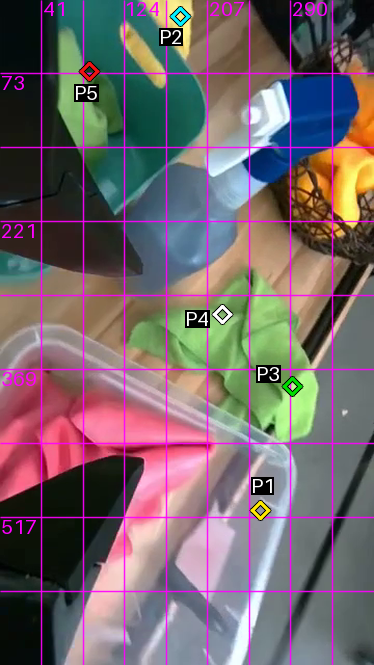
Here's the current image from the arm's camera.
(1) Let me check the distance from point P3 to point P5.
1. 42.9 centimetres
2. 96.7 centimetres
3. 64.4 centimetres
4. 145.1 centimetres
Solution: 1
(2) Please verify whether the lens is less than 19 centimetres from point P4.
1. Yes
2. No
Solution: 2
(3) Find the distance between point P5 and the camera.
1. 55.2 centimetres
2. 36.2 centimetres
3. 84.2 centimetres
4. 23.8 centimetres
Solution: 2
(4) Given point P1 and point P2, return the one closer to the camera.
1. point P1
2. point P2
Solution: 1
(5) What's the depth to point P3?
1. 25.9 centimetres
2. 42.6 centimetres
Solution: 2
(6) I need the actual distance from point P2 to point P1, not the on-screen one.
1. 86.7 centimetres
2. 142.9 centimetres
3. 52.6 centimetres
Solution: 3
